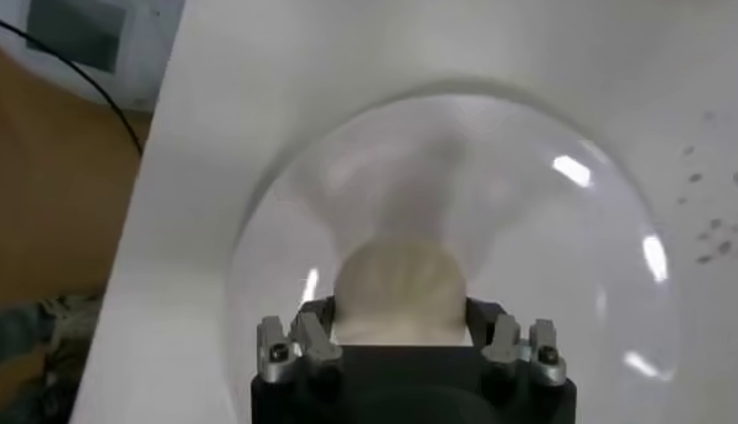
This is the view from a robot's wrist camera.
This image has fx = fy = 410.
Query: Is the point at (381, 97) further back in the scene than the point at (413, 336)? Return JSON.
Result: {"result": true}
Query: Of the point at (11, 264) and the point at (253, 91), which one is farther from the camera? Return JSON.
Result: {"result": "point at (11, 264)"}
Query: how far away is the point at (474, 165) from the camera in this shot
Use millimeters. Return JSON.
Result: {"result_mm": 289}
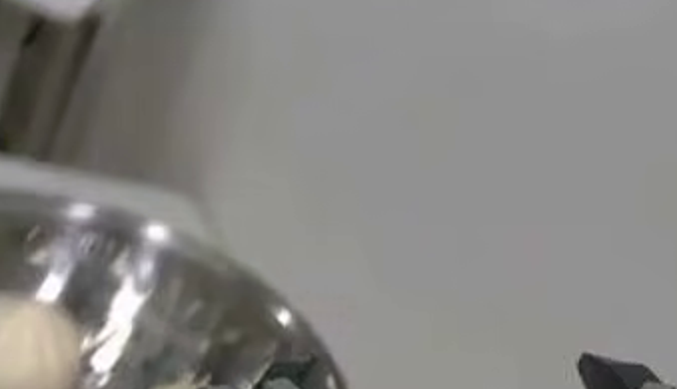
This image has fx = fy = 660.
Query: Is the point at (152, 356) further back in the scene than the point at (118, 98)? Return JSON.
Result: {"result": false}
Query: Of the point at (146, 272) and the point at (152, 30), which one is farther from the camera? Return JSON.
Result: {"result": "point at (152, 30)"}
Query: how far away is the point at (554, 80) from the camera in this shot
Use millimeters. Return JSON.
Result: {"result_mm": 532}
